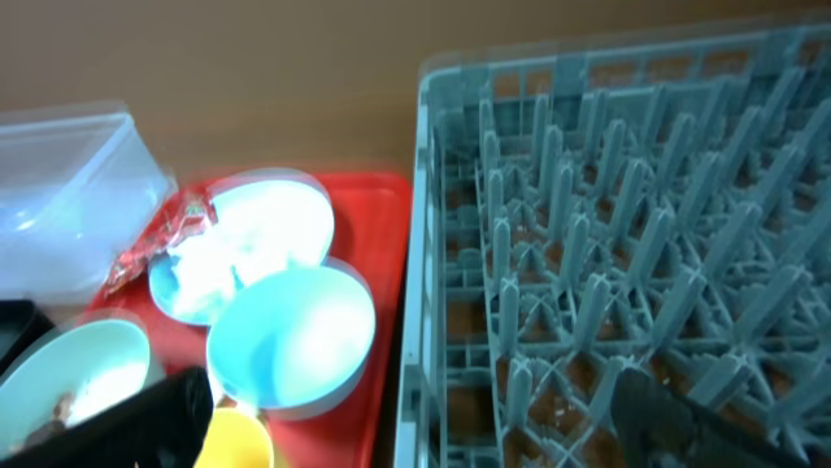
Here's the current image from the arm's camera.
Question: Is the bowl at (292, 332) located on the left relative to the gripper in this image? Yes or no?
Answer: Yes.

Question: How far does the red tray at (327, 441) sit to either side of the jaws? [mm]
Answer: Should be 60 millimetres to the left.

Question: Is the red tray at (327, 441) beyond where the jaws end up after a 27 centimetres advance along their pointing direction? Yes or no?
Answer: No.

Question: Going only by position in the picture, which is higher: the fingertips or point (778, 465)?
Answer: In the picture, the fingertips appear higher than point (778, 465).

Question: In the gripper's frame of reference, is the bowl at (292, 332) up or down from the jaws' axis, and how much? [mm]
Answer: Move the gripper 150 millimetres down.

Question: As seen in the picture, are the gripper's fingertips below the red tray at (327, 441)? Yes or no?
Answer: No.

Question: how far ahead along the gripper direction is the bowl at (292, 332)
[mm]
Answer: About 213 millimetres along the axis.

